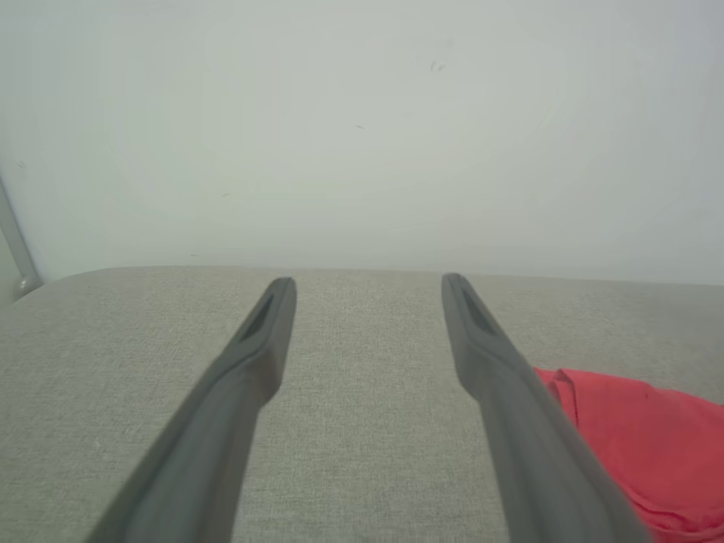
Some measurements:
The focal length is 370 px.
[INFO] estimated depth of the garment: 19.4 centimetres
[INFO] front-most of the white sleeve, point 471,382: not in the image
